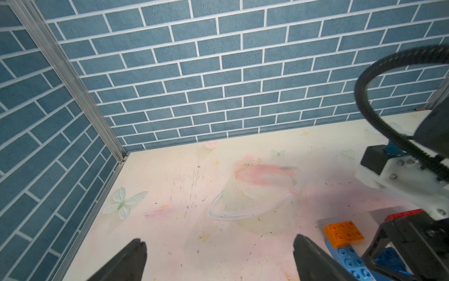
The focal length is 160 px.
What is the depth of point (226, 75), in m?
0.477
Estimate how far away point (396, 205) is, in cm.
33.3
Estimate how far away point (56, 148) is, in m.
0.400
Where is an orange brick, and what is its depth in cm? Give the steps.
Position in the image: (342, 233)
Edge pixels: (327, 237), (359, 231)
Apparent size = sqrt((359 - 327)^2 + (237 - 231)^2) = 33 px
Real size ≈ 5.2 cm
Depth = focal length * real size / apparent size = 160 * 5.2 / 33 = 25.2 cm
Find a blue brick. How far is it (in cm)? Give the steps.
Position in the image: (325, 46)
Edge pixels: (264, 55), (337, 44)
Apparent size = sqrt((337 - 264)^2 + (55 - 44)^2) = 74 px
Real size ≈ 19.9 cm
Depth = focal length * real size / apparent size = 160 * 19.9 / 74 = 43.0 cm
